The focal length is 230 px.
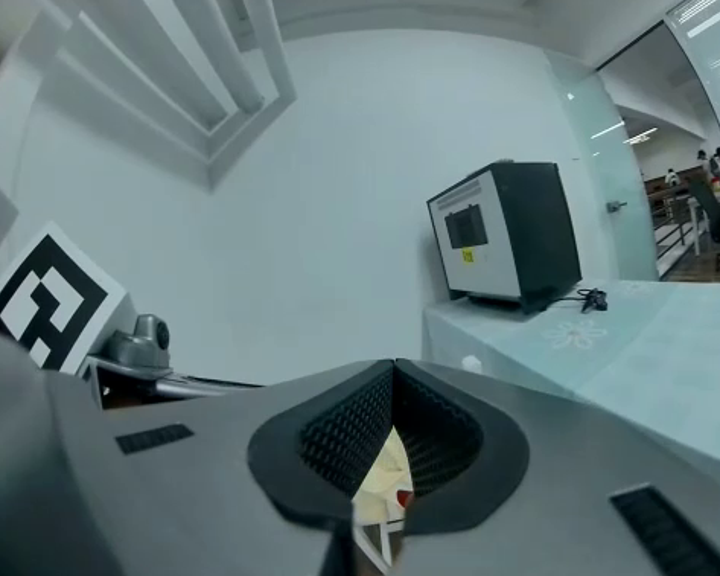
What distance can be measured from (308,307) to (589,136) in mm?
2291

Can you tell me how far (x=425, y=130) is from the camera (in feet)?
3.34

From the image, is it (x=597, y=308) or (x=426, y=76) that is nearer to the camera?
(x=597, y=308)

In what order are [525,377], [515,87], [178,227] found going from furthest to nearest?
[515,87] → [178,227] → [525,377]

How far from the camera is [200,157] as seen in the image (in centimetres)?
98.7

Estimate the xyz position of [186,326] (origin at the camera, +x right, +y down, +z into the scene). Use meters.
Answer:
(-0.687, 0.172, 0.831)

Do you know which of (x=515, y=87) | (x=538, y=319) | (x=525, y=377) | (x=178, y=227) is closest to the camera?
(x=525, y=377)

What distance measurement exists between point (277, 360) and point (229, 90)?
1.38 meters

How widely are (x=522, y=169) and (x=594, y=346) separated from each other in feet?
1.78

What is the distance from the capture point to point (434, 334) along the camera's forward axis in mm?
1015

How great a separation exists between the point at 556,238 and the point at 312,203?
1.04 m

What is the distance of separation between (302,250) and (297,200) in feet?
0.82

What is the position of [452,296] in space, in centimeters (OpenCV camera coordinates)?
(40.5, 4.5, 96.2)

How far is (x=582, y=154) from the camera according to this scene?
3.262ft

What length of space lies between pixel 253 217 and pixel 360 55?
1.15 meters

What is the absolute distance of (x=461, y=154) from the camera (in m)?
1.03

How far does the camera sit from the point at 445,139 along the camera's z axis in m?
1.02

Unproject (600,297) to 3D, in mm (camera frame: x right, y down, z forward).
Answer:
(695, 61, 467)

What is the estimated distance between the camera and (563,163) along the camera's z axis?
1013 millimetres

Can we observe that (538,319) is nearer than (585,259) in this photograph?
Yes

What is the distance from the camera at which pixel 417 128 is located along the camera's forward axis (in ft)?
3.34

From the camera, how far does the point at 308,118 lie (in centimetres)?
101.6

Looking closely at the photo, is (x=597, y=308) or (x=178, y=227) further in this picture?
(x=178, y=227)
